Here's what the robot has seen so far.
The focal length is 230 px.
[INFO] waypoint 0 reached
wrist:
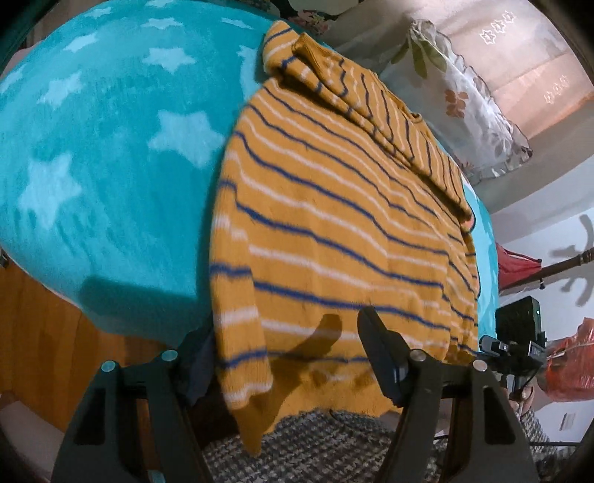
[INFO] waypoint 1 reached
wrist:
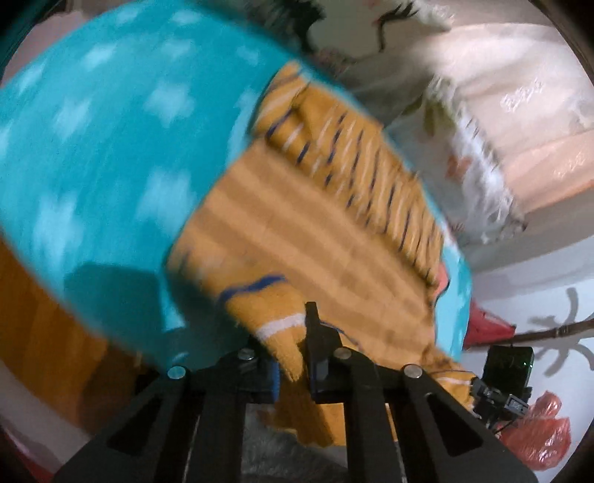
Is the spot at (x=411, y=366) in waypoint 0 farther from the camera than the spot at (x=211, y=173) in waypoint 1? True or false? false
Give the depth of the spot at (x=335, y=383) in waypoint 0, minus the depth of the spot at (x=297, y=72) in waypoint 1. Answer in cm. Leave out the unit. -14.6
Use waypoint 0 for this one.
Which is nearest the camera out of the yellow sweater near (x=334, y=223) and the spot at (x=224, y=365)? spot at (x=224, y=365)
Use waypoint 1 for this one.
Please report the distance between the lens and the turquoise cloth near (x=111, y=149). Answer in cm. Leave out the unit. 14.5
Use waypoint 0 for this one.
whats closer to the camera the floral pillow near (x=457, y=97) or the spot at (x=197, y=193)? spot at (x=197, y=193)
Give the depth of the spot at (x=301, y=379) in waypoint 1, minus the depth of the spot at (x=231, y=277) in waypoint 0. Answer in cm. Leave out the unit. -3.2
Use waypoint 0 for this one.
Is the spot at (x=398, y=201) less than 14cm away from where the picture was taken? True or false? false
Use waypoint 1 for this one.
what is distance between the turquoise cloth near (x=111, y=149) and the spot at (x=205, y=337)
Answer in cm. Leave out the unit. 19.2
